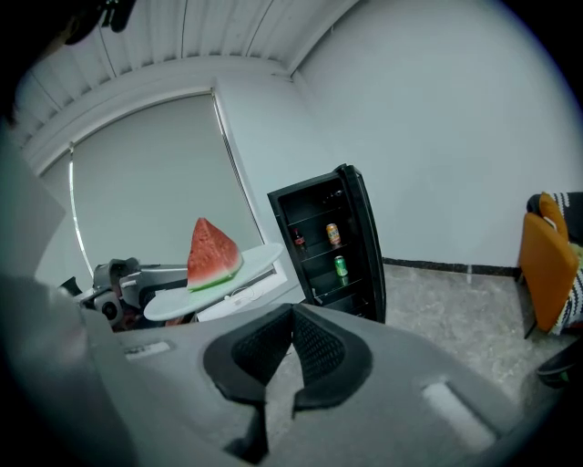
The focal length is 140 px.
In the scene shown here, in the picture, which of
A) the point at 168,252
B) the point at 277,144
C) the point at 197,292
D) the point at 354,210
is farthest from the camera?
the point at 277,144

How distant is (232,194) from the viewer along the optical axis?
3.786 ft

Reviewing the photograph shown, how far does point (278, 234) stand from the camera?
1.119m

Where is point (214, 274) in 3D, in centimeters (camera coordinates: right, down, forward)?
(-6.7, 3.4, 10.6)

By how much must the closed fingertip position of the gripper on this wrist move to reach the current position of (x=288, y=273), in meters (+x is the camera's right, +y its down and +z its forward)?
(-0.033, 0.285, 1.067)

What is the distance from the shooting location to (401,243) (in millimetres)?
1186

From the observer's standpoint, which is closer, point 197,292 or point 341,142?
point 197,292

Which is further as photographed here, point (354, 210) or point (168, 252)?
point (168, 252)

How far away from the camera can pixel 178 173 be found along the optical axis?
0.913 m

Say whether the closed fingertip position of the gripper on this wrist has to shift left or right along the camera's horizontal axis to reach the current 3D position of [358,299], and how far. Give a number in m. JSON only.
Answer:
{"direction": "right", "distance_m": 0.451}

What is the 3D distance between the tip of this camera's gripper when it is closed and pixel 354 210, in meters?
0.587

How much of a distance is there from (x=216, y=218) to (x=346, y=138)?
147.9 centimetres

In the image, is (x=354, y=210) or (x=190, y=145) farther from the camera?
(x=190, y=145)

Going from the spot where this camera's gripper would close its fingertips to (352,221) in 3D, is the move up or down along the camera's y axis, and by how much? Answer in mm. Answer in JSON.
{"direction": "up", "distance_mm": 117}

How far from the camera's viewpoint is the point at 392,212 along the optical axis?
115.0 cm

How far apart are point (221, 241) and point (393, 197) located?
4.671ft

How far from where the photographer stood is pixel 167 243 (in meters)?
0.880

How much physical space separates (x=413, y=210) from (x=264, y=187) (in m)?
1.298

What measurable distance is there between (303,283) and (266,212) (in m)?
0.650

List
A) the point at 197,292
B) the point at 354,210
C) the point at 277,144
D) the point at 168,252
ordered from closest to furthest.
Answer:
the point at 197,292 < the point at 354,210 < the point at 168,252 < the point at 277,144

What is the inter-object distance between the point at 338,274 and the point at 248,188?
964mm

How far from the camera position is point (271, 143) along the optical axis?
1.101 m

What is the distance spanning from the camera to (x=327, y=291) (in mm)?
771

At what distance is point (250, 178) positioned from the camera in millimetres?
1020

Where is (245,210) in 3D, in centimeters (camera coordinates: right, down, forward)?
(-43.4, -22.2, 121.2)

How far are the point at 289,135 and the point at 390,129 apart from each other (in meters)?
0.918

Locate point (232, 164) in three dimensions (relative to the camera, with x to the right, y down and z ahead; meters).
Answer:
(-0.561, -0.651, 1.143)
